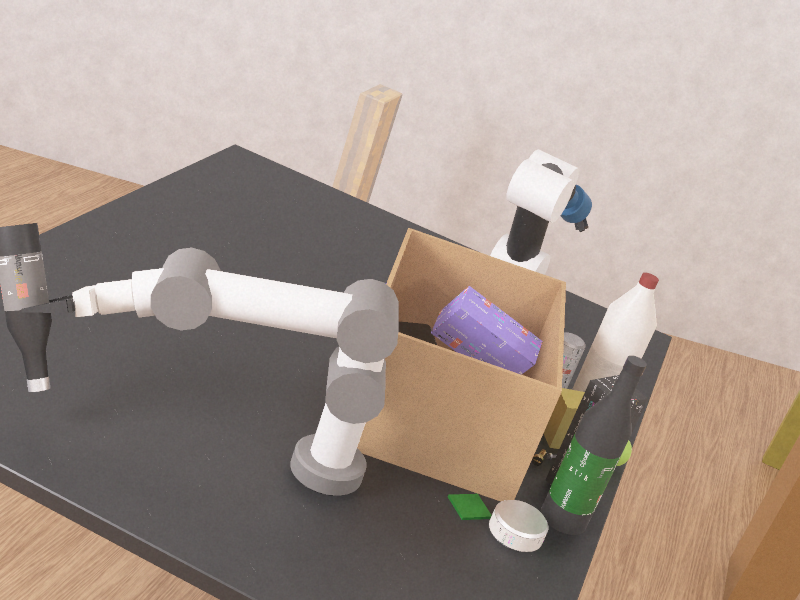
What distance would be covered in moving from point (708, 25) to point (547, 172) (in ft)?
7.580

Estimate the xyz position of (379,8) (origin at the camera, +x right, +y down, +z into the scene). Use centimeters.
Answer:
(-7.6, -107.6, 415.5)

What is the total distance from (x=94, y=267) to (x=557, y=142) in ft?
8.839

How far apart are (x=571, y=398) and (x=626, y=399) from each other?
287 millimetres

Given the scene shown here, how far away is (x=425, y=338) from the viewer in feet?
6.546

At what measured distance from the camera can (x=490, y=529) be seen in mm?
1683

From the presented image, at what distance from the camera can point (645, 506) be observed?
355.7 cm

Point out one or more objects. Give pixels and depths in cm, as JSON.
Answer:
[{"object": "can", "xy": [518, 526], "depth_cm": 166.0}]

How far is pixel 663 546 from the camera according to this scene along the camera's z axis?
3.395 m

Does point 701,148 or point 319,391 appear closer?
point 319,391

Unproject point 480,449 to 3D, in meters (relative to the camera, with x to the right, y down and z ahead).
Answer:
(0.124, 0.230, 1.729)

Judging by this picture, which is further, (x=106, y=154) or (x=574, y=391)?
(x=106, y=154)

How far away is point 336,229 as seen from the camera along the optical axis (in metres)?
2.466

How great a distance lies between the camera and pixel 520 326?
6.360 feet

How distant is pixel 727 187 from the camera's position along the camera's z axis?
445.5cm

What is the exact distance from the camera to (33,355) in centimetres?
155.3

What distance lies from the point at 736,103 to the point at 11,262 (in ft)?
11.104

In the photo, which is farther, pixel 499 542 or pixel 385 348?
pixel 499 542
